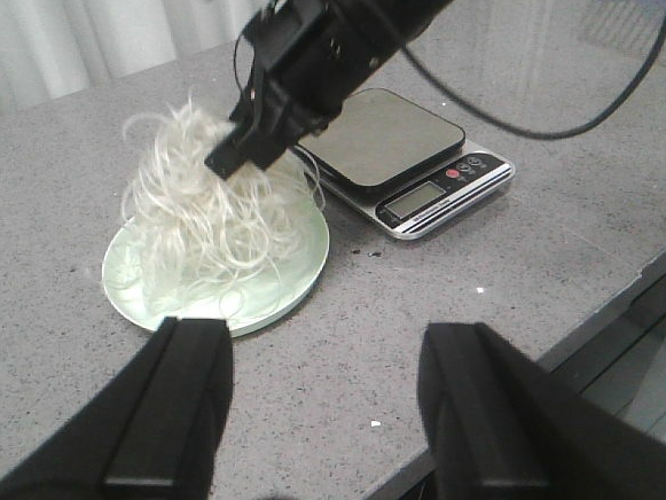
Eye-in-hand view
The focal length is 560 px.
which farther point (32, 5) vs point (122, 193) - Point (32, 5).
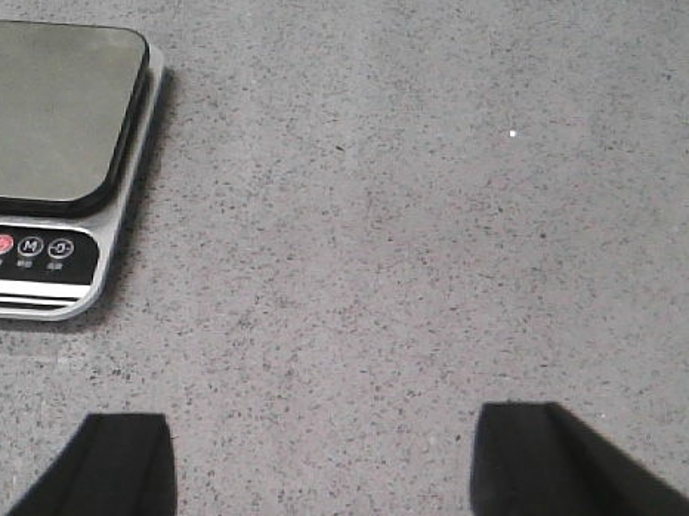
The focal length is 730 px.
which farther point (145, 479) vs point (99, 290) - Point (99, 290).
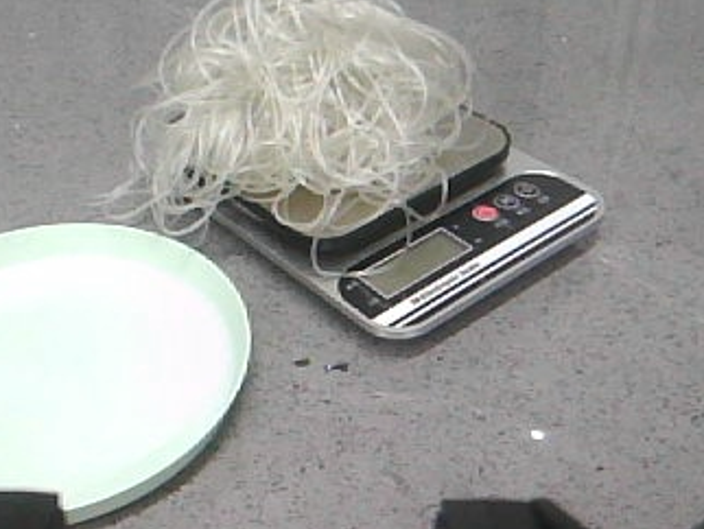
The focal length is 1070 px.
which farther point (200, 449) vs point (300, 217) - Point (300, 217).
